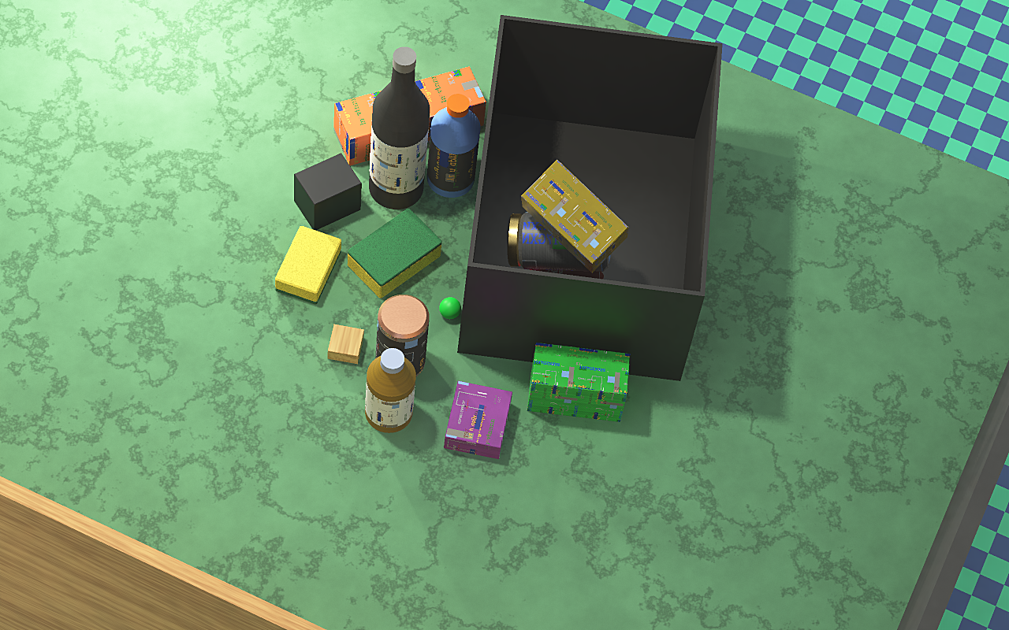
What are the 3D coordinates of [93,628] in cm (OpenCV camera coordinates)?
(-51.5, 39.2, 299.4)

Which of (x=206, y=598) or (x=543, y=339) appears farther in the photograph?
(x=543, y=339)

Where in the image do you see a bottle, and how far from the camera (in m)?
(453, 148), 3.207 m

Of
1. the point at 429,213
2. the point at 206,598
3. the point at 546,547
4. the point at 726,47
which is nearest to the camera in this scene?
the point at 206,598

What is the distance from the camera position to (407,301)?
3.077m

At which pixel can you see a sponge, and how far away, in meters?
(394, 253), 3.212 meters

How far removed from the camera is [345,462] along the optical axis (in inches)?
121.61

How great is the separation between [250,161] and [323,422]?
423 mm

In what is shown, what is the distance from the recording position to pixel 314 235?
10.578ft

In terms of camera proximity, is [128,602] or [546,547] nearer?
[128,602]

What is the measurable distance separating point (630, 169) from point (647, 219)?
0.278 feet

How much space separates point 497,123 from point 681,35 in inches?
37.46

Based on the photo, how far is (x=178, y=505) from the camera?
3.040 meters

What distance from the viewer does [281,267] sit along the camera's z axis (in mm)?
3196

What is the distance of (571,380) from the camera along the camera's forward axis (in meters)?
3.088

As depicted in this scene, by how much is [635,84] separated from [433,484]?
2.092ft

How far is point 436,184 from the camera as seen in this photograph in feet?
10.809

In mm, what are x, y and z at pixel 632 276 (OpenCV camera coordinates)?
(175, -53, 3263)

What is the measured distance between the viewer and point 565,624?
2997mm
